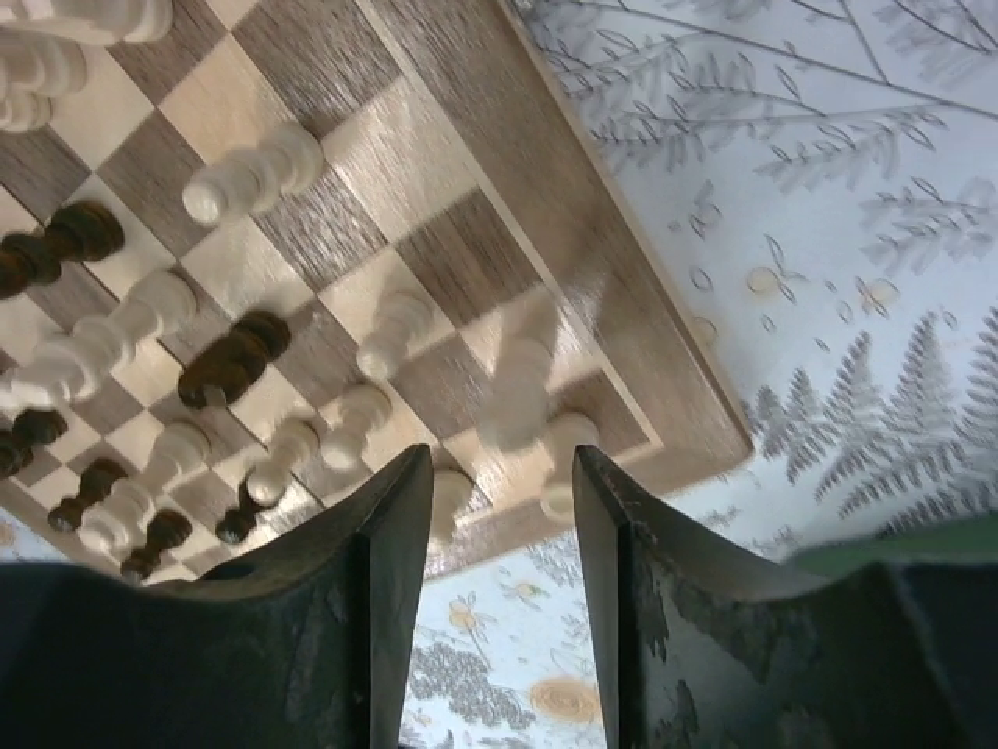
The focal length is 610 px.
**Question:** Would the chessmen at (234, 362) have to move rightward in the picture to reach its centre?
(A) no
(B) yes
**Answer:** B

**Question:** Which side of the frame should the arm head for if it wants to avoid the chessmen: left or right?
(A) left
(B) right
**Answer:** B

